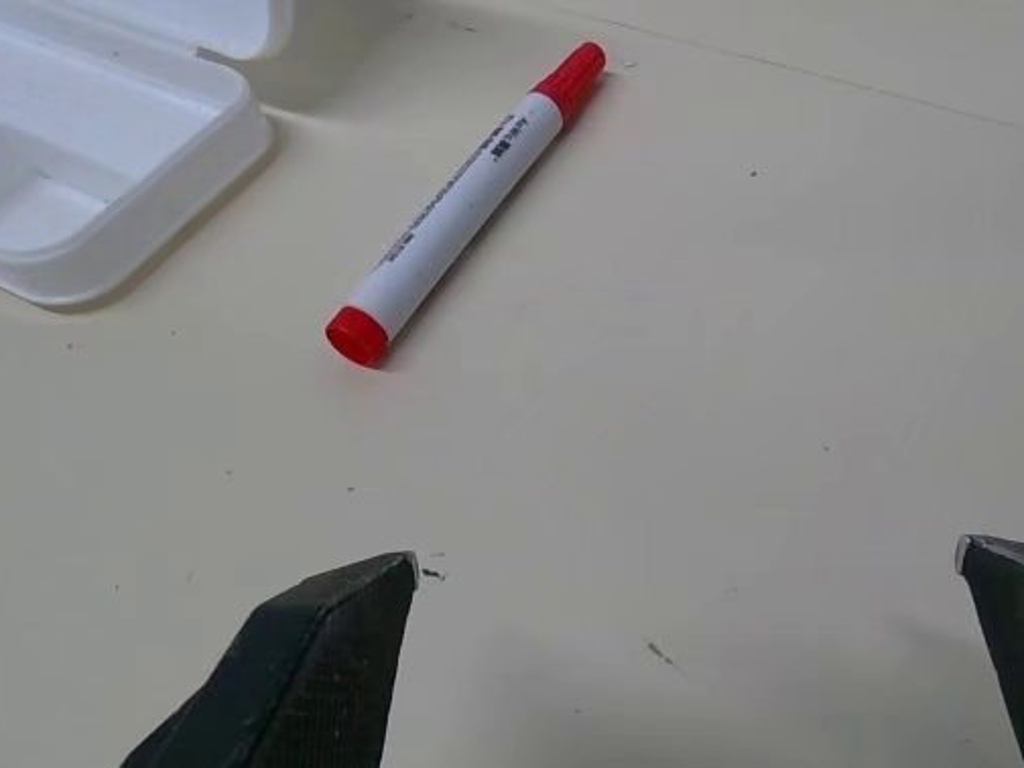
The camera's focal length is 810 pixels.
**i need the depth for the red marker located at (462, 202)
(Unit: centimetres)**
19.8 cm

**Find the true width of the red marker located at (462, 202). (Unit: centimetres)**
1.4 cm

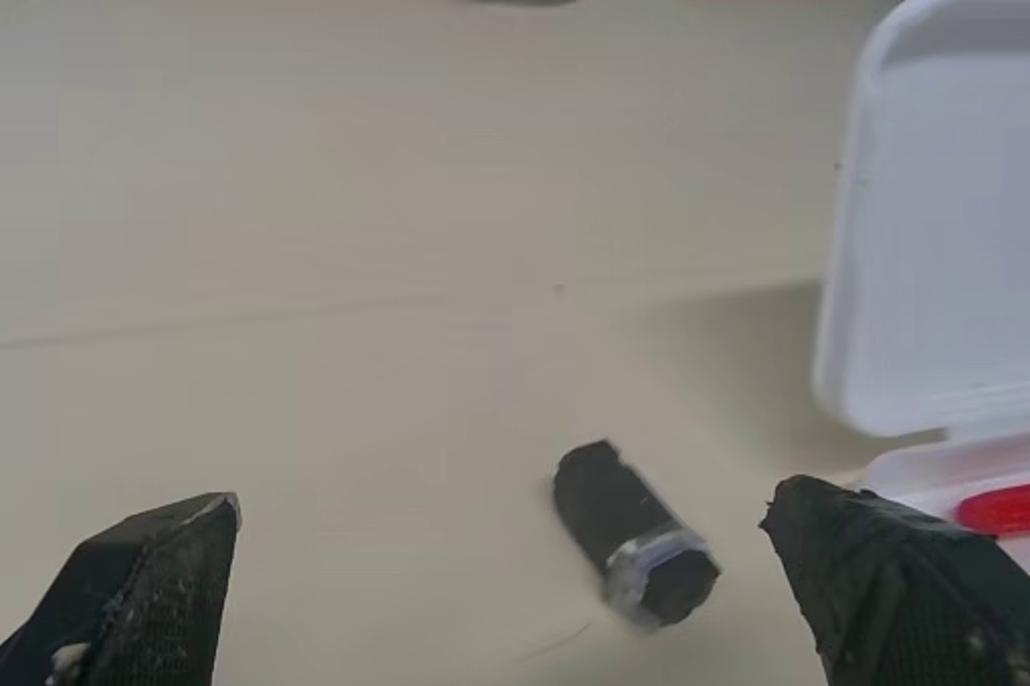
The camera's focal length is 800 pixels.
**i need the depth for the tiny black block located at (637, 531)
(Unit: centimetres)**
16.3 cm

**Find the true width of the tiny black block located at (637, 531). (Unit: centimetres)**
2.0 cm

